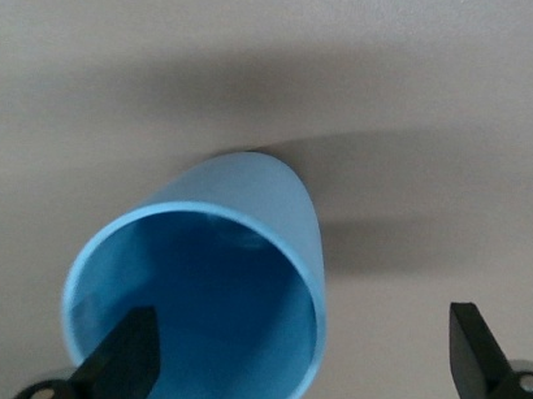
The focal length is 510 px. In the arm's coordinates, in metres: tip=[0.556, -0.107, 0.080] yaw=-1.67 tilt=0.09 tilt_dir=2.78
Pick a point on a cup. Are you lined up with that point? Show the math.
Cup: at (220, 250)
Going straight down, the gripper lands at: (304, 315)
Gap right in the picture ≈ -0.046 m
Gap up in the picture ≈ -0.012 m (as if seen from straight overhead; perspective puts the point's pixel above the landing spot)
Picture right, in the arm's axes = (cos(yaw), sin(yaw)) = (cos(-1.67), sin(-1.67)) = (-0.099, -0.995)
Picture up, in the arm's axes = (-sin(yaw), cos(yaw)) = (0.995, -0.099)
Move = gap right × picture right + gap up × picture up = -0.046 × (-0.099, -0.995) + (-0.012) × (0.995, -0.099) = (-0.007, 0.047) m
Goal = tip + move = (0.556, -0.107) + (-0.007, 0.047) = (0.549, -0.060) m
Distance to move = √((-0.007)² + 0.047²) = 0.048 m
Lined up (within 0.02 m)? 0.048 ≥ 0.02, so no
